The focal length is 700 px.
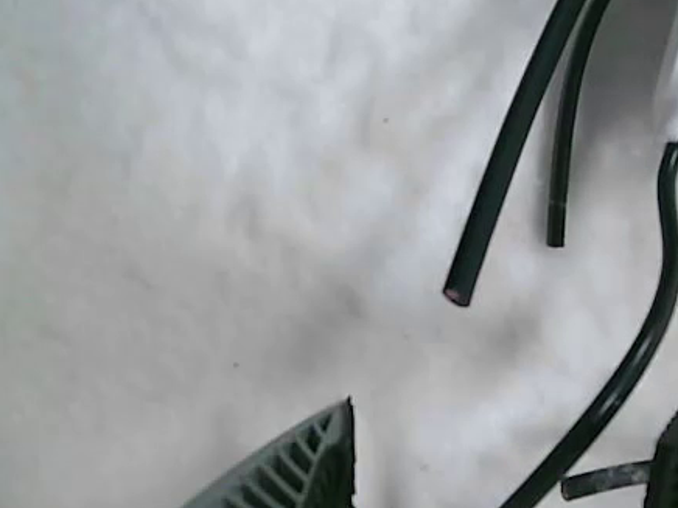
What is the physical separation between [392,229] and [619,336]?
5.5 centimetres

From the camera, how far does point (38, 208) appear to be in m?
0.169

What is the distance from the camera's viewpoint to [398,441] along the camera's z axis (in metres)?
0.154

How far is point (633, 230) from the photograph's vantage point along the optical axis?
147mm

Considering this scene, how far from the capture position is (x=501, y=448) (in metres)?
0.150

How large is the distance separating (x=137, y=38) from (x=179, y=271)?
5.3cm

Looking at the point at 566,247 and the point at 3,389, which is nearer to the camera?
the point at 566,247

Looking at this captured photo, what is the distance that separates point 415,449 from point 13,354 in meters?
0.096

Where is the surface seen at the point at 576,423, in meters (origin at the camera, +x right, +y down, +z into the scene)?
(0.047, 0.034, 0.136)

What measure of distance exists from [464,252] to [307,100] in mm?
69

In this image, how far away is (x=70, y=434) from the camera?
16.7cm

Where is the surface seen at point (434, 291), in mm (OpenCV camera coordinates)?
(21, 8, 153)

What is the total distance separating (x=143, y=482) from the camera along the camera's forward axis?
0.536 ft

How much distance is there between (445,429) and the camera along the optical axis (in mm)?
152

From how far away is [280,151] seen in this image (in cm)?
16.0

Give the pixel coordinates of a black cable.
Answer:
(597, 404)
